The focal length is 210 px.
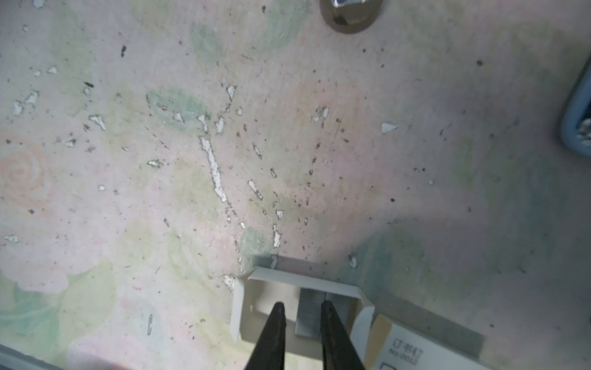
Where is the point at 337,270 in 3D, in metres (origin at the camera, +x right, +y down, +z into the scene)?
(0.019, 0.037, 0.107)

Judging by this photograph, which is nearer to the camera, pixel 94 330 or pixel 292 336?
pixel 292 336

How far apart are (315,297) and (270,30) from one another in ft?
0.390

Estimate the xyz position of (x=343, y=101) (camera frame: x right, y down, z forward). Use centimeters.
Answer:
(2.0, -4.0, 9.8)

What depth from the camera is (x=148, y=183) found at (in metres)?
0.112

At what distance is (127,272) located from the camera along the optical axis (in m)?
0.120

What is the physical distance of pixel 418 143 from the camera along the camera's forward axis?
0.096m

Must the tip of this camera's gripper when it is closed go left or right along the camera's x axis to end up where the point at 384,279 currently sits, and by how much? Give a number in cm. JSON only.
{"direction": "right", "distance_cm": 4.4}

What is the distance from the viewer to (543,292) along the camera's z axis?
0.098 metres

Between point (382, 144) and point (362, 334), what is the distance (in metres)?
0.080

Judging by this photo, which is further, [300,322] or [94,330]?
[94,330]

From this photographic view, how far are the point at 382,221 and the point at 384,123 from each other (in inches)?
1.72

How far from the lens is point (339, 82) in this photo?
0.318 ft

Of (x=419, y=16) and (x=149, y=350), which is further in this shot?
(x=149, y=350)

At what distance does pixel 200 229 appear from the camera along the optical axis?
0.112m

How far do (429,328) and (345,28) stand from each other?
0.140m

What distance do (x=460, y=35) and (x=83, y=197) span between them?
0.204 m

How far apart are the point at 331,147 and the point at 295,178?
0.074 ft

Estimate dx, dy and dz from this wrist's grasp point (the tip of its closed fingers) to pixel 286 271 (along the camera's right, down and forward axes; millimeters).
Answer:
(-6, -12, 16)

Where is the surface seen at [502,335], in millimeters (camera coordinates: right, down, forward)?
(100, 65, 102)

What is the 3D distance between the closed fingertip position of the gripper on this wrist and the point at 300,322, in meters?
0.009

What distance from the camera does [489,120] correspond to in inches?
3.63

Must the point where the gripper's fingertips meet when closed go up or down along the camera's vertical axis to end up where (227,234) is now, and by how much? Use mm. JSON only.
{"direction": "up", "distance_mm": 30}

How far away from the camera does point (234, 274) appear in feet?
0.371

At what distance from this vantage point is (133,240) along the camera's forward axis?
0.385ft
